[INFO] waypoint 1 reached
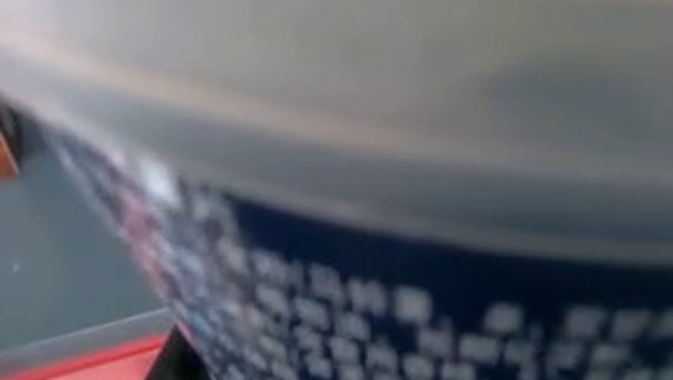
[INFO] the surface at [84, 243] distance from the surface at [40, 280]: 2.5cm
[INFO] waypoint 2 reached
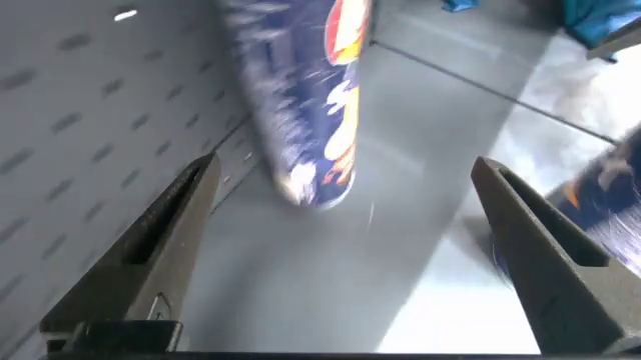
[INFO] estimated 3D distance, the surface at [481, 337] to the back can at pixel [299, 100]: 19.8cm
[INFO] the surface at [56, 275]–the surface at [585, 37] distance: 53.5cm
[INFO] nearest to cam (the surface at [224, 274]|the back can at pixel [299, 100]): the back can at pixel [299, 100]
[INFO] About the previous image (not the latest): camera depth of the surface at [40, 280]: 34.0cm
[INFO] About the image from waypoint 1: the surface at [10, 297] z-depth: 33.5cm
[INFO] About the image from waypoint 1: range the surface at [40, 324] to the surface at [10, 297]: 2.2cm
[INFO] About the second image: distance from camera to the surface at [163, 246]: 8.2cm
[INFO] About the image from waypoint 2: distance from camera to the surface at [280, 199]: 27.5cm
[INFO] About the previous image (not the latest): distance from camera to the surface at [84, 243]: 35.4cm
